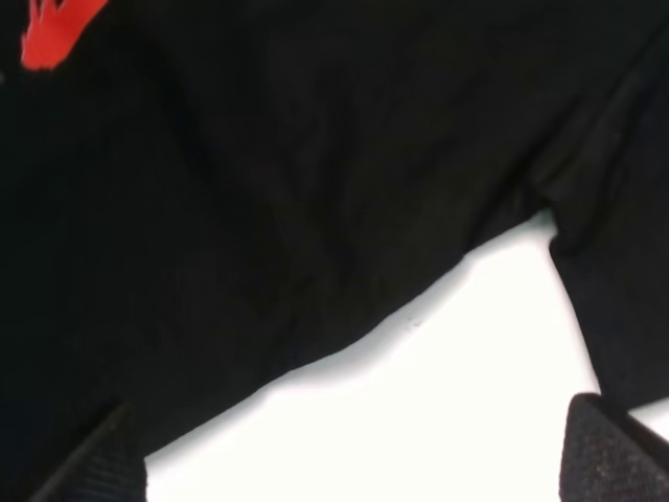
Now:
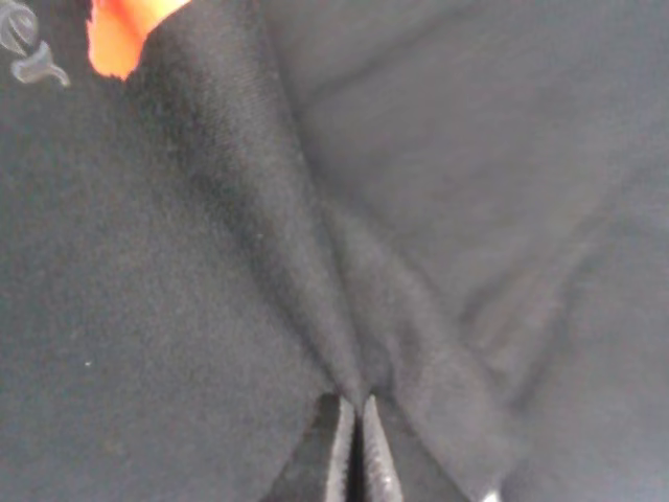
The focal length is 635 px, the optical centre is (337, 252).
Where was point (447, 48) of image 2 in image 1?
out of view
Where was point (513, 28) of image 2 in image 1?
out of view
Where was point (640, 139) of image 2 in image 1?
out of view
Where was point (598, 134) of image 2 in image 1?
out of view
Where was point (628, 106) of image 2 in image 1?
out of view
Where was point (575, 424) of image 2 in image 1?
out of view
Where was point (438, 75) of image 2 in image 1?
out of view
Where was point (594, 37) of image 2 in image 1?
out of view
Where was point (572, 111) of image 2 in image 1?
out of view
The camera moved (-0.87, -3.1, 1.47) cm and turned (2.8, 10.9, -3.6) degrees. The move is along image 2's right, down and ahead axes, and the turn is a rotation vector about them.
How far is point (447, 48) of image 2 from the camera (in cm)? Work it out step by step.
Match in image 1: out of view, so can't triangulate
Depth ≈ 16.9 cm
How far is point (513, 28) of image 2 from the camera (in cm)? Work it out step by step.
Match in image 1: out of view, so can't triangulate
Depth ≈ 17.1 cm
